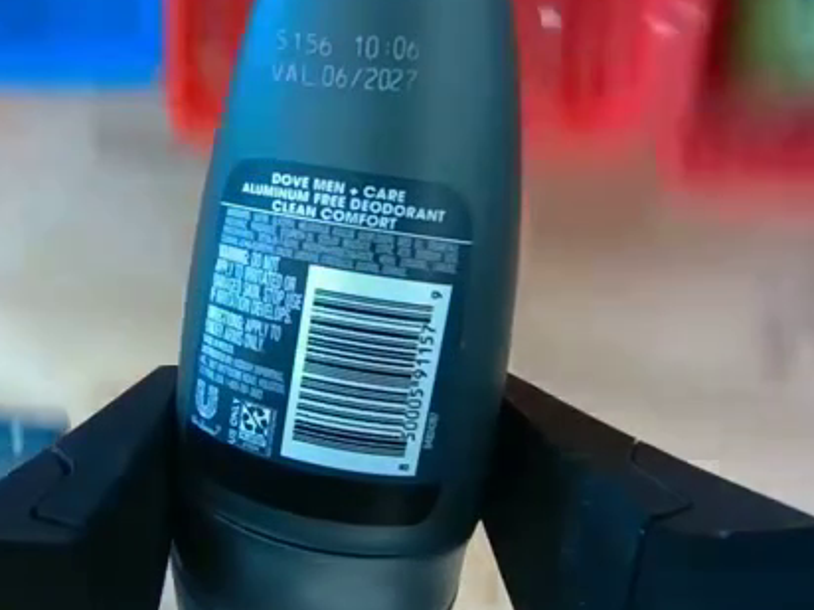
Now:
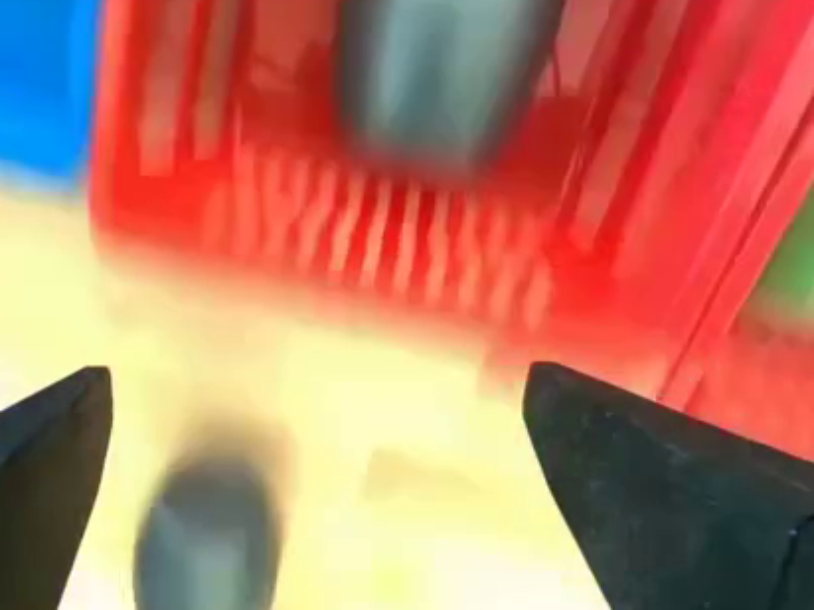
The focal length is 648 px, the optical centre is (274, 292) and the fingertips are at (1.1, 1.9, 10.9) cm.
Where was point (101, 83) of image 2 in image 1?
[168, 6]
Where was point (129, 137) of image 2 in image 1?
[193, 57]
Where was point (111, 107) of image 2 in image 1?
[176, 24]
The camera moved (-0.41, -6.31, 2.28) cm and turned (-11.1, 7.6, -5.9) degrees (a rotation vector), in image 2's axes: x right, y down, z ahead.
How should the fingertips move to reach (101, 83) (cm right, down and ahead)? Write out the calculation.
Same point in image 1: (168, 6)
Lens distortion: small
With the camera's turn undone = (168, 6) rotated by (11.1, -7.6, 5.9) degrees = (101, -189)
Shift in y = -189 - 83 = -272 px
Pixels from centre = -189 - 292 = -481 px
Depth = (focal length × move down - pixels from centre × move ahead) / shift = (648 × (-6.31) - (-481) × 2.28) / (-272) = (-4088.88 - (-1096.68)) / (-272) = -2992.2 / (-272) = 11.0 cm
Right of the camera = (x - centre x) × depth / focal length = (101 - 274) × 11.0 / 648 = -2.9 cm
Down from the camera = (y - centre y) × depth / focal length = (83 - 292) × 11.0 / 648 = -3.5 cm
From the fingertips = (right, down, depth) - fingertips = (-2.9, -3.5, 11.0) - (1.1, 1.9, 10.9) = (-4.0, -5.4, 0.1) cm
If I closed now, would that point be between the fingertips? no
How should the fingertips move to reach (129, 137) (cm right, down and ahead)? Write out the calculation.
Same point in image 1: (193, 57)
Lens distortion: small
With the camera's turn undone = (193, 57) rotated by (11.1, -7.6, 5.9) degrees = (126, -119)
Shift in y = -119 - 137 = -256 px
Pixels from centre = -119 - 292 = -411 px
Depth = (focal length × move down - pixels from centre × move ahead) / shift = (648 × (-6.31) - (-411) × 2.28) / (-256) = (-4088.88 - (-937.08)) / (-256) = -3151.8 / (-256) = 12.3 cm
Right of the camera = (x - centre x) × depth / focal length = (129 - 274) × 12.3 / 648 = -2.8 cm
Down from the camera = (y - centre y) × depth / focal length = (137 - 292) × 12.3 / 648 = -2.9 cm
From the fingertips = (right, down, depth) - fingertips = (-2.8, -2.9, 12.3) - (1.1, 1.9, 10.9) = (-3.9, -4.8, 1.4) cm
If I closed now, would that point be between the fingertips? no
